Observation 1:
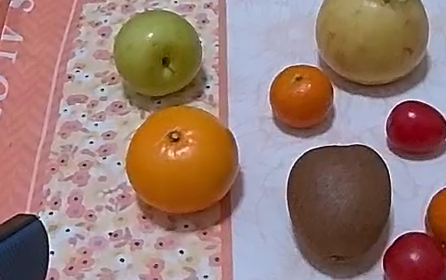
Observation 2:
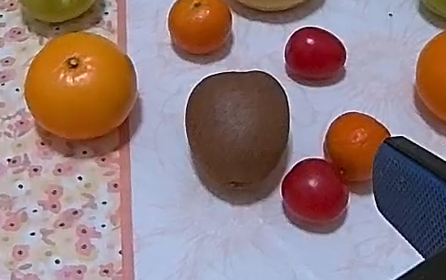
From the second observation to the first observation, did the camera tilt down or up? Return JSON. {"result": "up"}
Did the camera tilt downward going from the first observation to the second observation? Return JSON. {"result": "yes"}
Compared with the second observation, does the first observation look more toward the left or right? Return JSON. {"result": "left"}
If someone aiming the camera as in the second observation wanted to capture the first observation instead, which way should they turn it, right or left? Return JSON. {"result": "left"}
